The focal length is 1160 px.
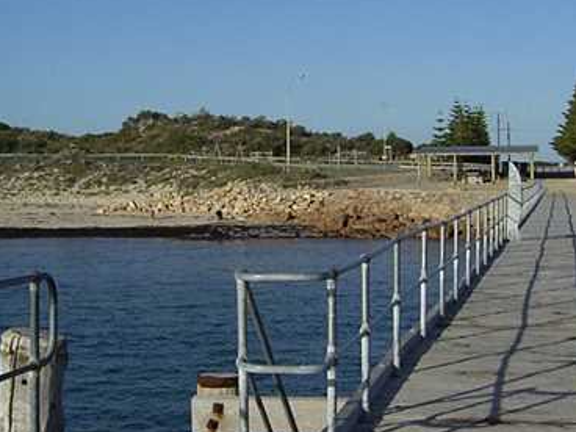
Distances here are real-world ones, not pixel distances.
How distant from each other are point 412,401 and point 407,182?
54.5m

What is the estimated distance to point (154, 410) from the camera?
47.9 feet

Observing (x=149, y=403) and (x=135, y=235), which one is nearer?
(x=149, y=403)

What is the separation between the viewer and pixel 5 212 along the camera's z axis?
196 feet

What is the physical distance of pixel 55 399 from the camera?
623 centimetres

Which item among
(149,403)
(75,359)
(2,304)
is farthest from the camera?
(2,304)

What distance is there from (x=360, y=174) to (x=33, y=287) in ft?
210

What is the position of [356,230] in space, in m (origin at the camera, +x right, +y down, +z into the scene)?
(2.75, 0.60, 47.04)

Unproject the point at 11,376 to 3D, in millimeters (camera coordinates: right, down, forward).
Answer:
(-1295, 752, 5448)

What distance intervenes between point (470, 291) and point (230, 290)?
12691 millimetres

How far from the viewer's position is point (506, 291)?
15.5 m

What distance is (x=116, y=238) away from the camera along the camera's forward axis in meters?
46.6

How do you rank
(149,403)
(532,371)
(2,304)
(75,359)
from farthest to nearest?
(2,304) → (75,359) → (149,403) → (532,371)

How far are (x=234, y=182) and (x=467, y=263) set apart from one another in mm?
51468

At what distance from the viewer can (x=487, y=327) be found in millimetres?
11943

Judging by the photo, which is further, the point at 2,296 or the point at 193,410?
the point at 2,296

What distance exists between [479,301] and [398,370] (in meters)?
5.46

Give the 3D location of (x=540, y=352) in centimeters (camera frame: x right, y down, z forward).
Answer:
(223, 121, 1031)

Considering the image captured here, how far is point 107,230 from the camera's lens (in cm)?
4918

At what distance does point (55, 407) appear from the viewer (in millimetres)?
6241

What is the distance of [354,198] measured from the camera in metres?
53.0

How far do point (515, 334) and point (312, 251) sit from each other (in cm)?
2874

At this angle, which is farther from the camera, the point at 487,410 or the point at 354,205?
the point at 354,205
